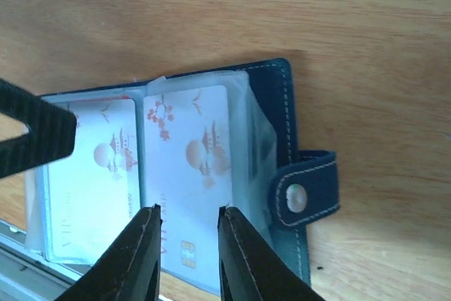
Quick question, how long is the pale credit card seen at (x=186, y=123) in centimetres?
Answer: 8.7 cm.
If I'm looking through this camera, how far away is the pale credit card seen at (x=186, y=123) in centimetres?
Answer: 14.7 cm.
